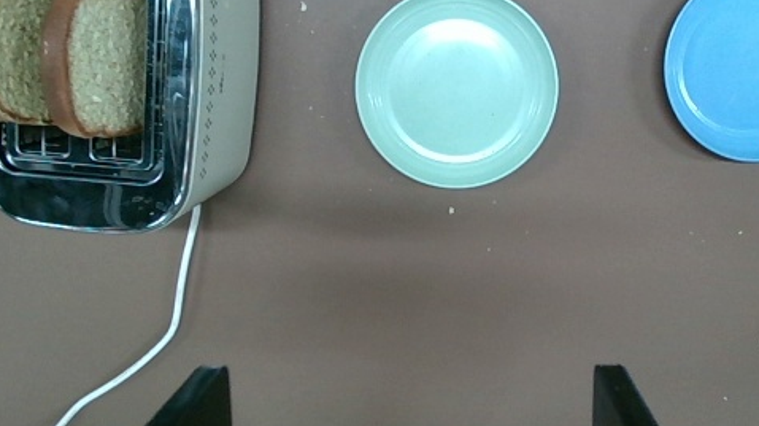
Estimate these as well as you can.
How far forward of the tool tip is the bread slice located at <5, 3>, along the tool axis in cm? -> 24
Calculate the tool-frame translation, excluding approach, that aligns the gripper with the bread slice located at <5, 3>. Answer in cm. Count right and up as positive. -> [-28, 13]
